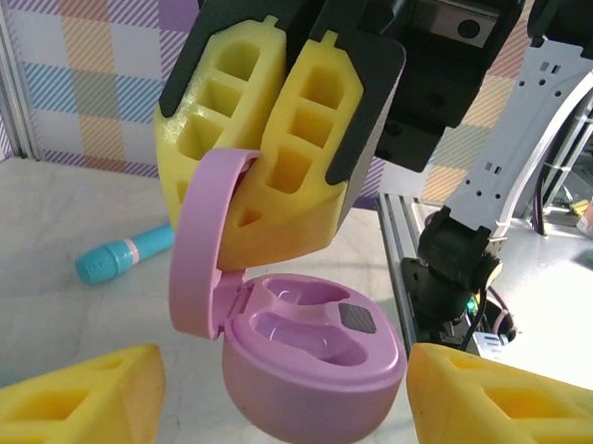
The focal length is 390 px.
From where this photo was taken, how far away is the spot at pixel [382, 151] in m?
0.157

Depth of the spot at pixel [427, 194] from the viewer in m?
0.796

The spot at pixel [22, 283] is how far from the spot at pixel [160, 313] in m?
0.181

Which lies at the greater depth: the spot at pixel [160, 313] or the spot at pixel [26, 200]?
spot at pixel [26, 200]

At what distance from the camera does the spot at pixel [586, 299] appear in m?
0.602

